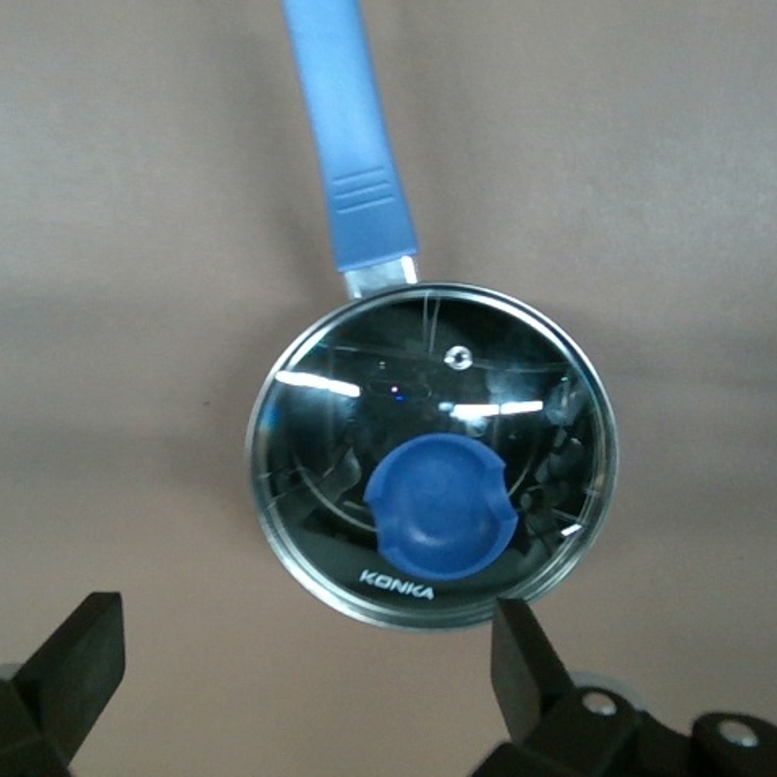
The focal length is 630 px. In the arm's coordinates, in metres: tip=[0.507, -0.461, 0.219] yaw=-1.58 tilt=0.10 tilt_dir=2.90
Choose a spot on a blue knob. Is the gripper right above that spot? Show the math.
Blue knob: pixel (434, 494)
Where the gripper would land: (334, 467)
Gap right in the image ≈ 0.043 m
Gap up in the image ≈ 0.005 m (measured in the arm's xy plane; from this camera angle, the point appears below the landing spot)
Image right, in the arm's axes = (cos(yaw), sin(yaw)) = (cos(-1.58), sin(-1.58)) = (-0.009, -1.000)
Image up, in the arm's axes = (-sin(yaw), cos(yaw)) = (1.000, -0.009)
Move = gap right × image right + gap up × image up = 0.043 × (-0.009, -1.000) + 0.005 × (1.000, -0.009) = (0.005, -0.043) m
Goal = tip + move = (0.507, -0.461) + (0.005, -0.043) = (0.512, -0.504) m
Distance to move = √(0.005² + (-0.043)²) = 0.043 m
Lined up (within 0.02 m)? 0.043 ≥ 0.02, so no
